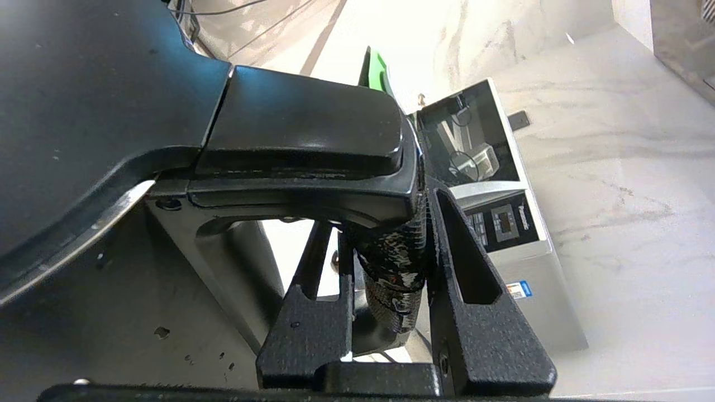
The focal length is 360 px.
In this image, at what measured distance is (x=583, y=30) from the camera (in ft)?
4.385

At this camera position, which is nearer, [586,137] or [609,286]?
[609,286]

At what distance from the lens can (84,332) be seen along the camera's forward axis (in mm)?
80

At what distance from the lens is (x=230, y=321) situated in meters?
0.126

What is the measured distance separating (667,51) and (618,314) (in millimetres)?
784

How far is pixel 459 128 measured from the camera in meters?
0.732

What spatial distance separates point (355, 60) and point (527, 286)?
807 mm

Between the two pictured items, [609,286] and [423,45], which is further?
[423,45]

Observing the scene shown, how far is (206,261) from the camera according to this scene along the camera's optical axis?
98 millimetres

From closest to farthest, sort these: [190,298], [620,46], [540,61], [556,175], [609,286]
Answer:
[190,298]
[609,286]
[556,175]
[620,46]
[540,61]

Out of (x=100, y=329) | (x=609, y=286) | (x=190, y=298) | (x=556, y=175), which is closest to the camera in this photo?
(x=100, y=329)

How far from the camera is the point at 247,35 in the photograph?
1.436 m

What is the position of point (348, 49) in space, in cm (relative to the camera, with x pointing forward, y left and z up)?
(105.0, 3.0, 45.6)

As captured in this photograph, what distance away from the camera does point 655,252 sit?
2.392 ft

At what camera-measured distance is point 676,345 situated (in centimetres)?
62.2

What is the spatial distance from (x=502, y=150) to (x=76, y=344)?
62.1 centimetres

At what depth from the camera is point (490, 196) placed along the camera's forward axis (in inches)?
21.86

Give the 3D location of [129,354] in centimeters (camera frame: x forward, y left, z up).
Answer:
(9.4, 6.0, -3.9)

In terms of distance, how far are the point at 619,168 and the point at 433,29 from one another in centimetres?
86.8

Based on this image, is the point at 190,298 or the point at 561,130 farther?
the point at 561,130

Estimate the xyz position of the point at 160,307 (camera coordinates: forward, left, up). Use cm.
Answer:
(9.7, 5.3, -2.7)

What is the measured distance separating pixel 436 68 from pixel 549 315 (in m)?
1.175

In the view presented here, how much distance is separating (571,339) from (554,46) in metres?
1.184
